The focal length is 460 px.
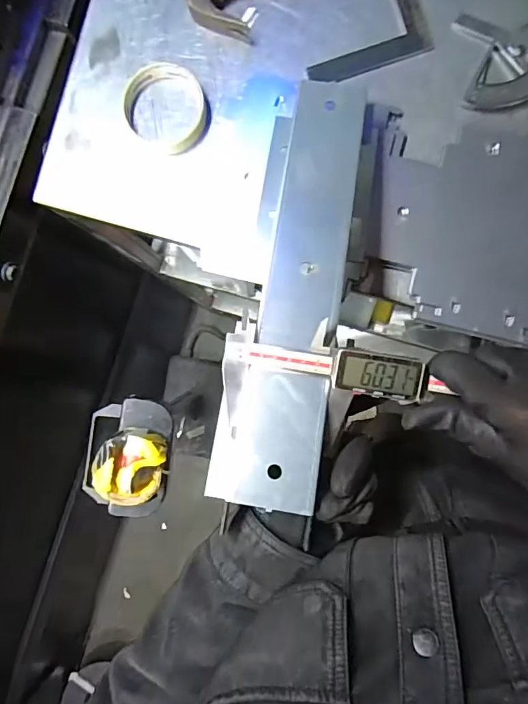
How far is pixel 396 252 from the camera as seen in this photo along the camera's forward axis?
0.434 metres

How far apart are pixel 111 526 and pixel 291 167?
4.299ft

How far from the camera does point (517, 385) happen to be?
0.274 m

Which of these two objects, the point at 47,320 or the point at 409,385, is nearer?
the point at 409,385

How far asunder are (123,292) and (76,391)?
1.135 ft

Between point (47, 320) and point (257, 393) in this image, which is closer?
point (257, 393)

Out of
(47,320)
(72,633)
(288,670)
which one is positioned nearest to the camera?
(288,670)

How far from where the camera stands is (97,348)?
130.1cm

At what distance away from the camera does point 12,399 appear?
1.104m

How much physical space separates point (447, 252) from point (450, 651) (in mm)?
324

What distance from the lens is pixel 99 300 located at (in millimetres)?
1242

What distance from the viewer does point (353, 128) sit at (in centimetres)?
38.1

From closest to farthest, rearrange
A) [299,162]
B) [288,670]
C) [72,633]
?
[288,670], [299,162], [72,633]

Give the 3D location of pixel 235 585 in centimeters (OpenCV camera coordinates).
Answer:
(-2.0, 16.4, 32.0)

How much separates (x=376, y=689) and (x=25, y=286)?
108.0 cm

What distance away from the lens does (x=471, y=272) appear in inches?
17.05

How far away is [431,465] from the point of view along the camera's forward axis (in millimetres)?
452

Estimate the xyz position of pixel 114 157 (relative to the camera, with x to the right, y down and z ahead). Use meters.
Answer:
(-0.154, -0.201, 0.472)

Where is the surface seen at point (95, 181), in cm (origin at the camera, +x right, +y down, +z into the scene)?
(-17.5, -17.7, 47.3)

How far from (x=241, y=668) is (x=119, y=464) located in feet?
1.124

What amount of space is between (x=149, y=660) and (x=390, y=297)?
366 mm

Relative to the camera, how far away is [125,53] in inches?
18.53

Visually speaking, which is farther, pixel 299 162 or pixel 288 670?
pixel 299 162
